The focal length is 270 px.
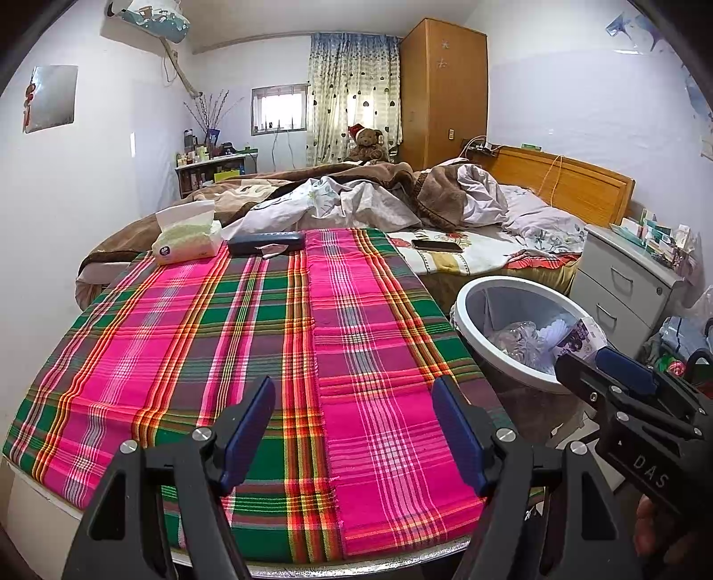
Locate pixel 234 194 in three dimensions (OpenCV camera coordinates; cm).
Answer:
(-61.2, -58.6, 124.7)

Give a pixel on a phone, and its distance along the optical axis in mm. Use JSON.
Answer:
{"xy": [437, 246], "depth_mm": 816}

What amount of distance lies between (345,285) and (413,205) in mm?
710

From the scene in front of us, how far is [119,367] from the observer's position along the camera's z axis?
22.6 cm

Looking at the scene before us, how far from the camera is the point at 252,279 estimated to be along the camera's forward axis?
0.393 metres

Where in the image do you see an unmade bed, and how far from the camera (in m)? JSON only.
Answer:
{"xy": [379, 196], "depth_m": 0.911}

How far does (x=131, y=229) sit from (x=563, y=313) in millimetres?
1150

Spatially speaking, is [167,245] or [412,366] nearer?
[412,366]

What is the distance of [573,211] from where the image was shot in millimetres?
958

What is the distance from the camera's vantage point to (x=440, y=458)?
17.1 centimetres

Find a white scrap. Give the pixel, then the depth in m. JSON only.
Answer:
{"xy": [273, 252], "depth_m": 0.466}

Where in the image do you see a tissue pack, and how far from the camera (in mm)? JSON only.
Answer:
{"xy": [187, 239], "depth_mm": 437}

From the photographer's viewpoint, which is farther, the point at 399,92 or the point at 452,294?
the point at 399,92

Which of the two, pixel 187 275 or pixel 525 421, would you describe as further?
pixel 187 275

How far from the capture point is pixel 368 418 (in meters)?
0.202

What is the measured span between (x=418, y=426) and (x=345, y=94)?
285.6cm

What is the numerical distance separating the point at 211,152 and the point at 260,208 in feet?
7.030

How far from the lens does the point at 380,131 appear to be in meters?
2.277

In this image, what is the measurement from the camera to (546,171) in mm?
1115

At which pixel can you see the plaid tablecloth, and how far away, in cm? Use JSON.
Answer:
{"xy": [250, 339], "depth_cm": 28.2}

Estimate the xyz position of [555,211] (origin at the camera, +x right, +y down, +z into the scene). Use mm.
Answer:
(876, -416, 892)

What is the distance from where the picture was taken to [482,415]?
0.270 ft
